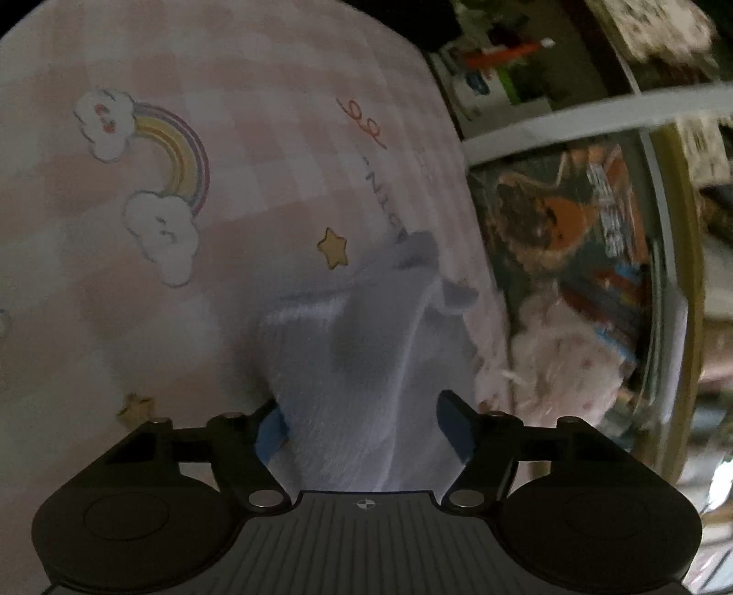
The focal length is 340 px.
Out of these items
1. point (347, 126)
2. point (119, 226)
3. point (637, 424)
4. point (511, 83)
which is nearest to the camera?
point (119, 226)

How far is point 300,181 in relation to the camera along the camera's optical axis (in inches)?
7.34

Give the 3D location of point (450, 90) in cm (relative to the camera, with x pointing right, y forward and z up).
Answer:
(13.5, 46.0, 36.7)

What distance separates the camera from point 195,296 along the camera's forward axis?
0.431 feet

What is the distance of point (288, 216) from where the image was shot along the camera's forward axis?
0.177m

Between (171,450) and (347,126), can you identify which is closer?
(171,450)

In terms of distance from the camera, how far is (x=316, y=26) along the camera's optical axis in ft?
0.694

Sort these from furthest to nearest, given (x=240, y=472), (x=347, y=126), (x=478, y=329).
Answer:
(x=478, y=329) > (x=347, y=126) > (x=240, y=472)

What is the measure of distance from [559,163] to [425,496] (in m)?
0.457

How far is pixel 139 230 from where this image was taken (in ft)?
0.368

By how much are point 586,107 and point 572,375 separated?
0.370 meters

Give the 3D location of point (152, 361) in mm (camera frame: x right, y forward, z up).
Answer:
(-83, 113, -18)

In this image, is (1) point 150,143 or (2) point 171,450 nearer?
(2) point 171,450

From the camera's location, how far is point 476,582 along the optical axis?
0.121ft

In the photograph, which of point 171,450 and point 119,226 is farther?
point 119,226

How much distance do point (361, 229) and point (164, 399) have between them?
16.3 centimetres

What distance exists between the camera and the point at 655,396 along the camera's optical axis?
412 millimetres

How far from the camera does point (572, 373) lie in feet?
1.361

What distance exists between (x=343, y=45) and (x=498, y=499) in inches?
13.30

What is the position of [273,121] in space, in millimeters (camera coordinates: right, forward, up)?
(-55, 172, 114)

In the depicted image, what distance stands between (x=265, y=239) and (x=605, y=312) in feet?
1.826

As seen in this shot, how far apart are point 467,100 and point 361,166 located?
0.359m

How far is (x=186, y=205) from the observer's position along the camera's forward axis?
5.10 inches
